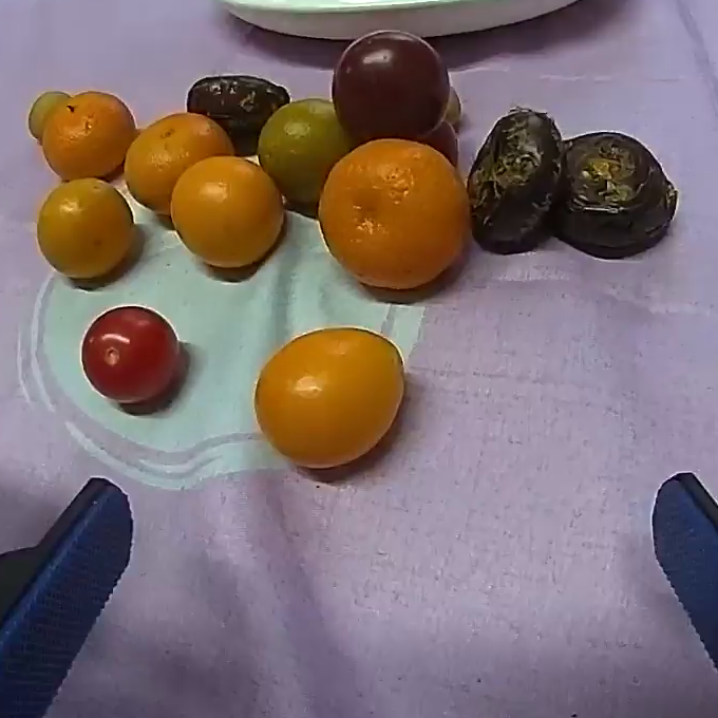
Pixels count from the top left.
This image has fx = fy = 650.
<question>If a divider is placed between the orange at (394, 206) and the red cherry tomato at (130, 348), on which side of it in the image does the orange at (394, 206) end up, right or left?
[1] right [2] left</question>
<answer>[1]</answer>
<question>The gripper is over the red cherry tomato at (130, 348) and must go to the orange at (394, 206). Which way across the image should it move, left or right?
[1] right [2] left</question>
<answer>[1]</answer>
